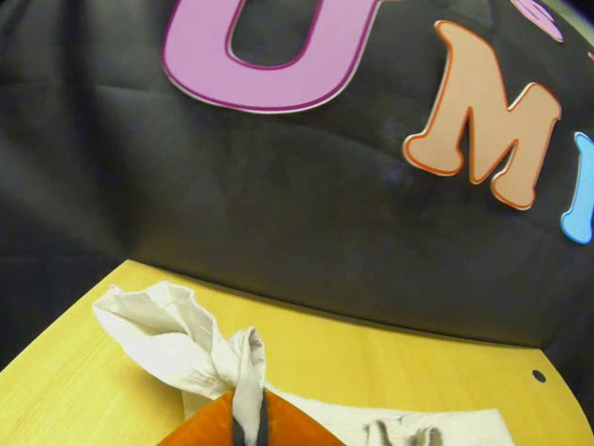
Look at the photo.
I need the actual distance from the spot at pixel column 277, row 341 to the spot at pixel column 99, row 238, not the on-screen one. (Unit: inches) 14.6 inches
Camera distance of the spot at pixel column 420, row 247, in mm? 480 millimeters
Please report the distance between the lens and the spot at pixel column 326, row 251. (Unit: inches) 18.6 inches
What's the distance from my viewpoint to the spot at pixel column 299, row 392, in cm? 31.3 centimeters
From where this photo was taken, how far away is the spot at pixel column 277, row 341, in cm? 40.4 centimeters
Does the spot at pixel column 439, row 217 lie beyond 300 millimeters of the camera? yes
